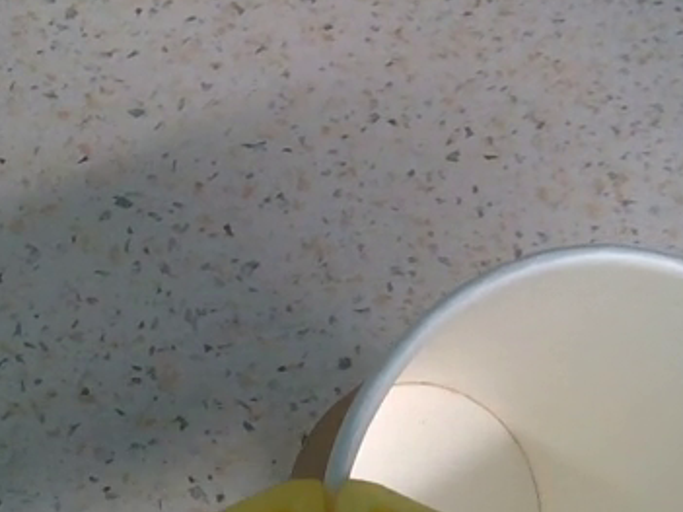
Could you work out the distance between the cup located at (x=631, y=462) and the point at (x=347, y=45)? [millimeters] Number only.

142

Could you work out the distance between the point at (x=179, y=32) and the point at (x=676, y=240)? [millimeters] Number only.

165

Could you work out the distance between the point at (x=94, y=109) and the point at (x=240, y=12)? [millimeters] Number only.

53

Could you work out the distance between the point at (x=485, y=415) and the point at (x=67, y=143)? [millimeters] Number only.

131

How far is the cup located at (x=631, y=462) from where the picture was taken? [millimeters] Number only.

152

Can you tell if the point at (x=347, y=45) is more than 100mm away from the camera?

yes

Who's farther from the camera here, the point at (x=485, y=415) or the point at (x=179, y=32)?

point at (x=179, y=32)

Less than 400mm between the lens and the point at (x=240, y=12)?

yes

